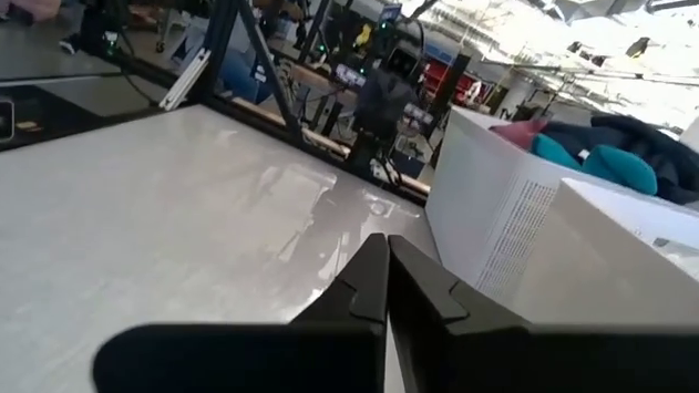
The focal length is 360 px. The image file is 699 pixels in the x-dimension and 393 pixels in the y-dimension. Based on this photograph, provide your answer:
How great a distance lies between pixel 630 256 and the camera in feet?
0.691

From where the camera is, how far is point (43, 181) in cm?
34.1

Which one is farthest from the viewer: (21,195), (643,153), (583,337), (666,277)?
(643,153)

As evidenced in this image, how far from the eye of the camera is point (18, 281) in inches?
9.49

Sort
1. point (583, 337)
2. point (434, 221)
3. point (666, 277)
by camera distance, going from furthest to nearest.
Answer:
point (434, 221) → point (666, 277) → point (583, 337)

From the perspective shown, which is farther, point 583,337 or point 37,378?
point 37,378

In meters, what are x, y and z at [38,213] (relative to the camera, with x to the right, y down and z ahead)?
(-0.265, 0.014, 0.304)

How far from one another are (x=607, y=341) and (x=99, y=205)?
0.410 m

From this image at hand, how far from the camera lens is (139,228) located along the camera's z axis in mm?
341

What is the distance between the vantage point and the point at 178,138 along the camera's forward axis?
1.826 ft

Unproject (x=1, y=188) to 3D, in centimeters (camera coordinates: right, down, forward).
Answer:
(-30.1, -0.7, 30.9)

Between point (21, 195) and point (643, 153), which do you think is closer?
point (21, 195)

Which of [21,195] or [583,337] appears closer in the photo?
[583,337]

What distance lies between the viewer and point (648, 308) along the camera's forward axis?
186 millimetres

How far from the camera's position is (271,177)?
0.588m

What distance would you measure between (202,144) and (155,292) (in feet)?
1.142

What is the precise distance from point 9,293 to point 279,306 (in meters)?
0.189

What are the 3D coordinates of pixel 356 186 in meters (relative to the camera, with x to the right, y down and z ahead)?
(0.013, -0.020, 0.731)

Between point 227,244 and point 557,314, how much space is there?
0.307m

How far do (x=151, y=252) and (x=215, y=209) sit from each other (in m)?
0.113

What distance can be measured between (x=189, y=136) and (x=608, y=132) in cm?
63.0

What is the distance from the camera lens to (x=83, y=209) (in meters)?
0.330

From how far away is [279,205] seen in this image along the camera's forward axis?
510mm
